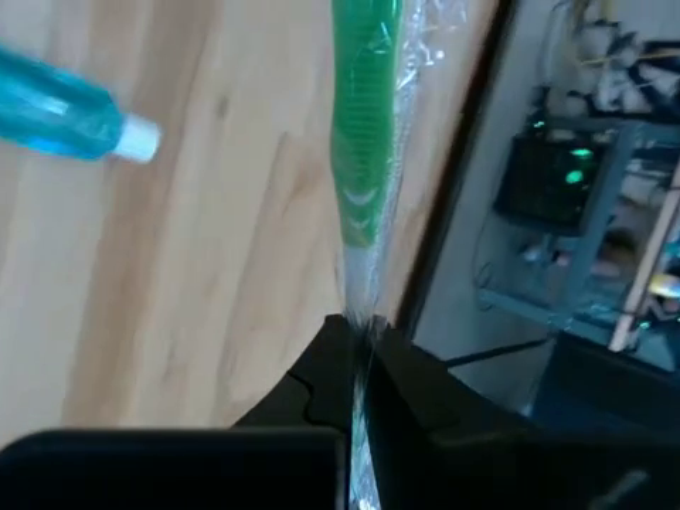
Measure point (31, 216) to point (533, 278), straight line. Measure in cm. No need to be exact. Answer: About 341cm, straight-line.
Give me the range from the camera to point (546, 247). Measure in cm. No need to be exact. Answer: The camera is 320cm from point (546, 247).
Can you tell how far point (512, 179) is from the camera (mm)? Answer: Estimated at 2907mm.
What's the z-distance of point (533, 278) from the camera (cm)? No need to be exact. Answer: Approximately 327cm.
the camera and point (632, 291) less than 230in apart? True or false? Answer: true
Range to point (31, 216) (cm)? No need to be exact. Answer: Point (31, 216) sits about 22cm away.
